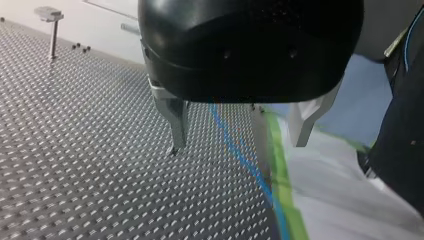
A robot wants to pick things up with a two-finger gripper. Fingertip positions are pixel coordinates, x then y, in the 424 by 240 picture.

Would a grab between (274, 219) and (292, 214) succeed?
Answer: No

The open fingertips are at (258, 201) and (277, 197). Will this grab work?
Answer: Yes

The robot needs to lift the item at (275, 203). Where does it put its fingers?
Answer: [[255, 199], [279, 197]]

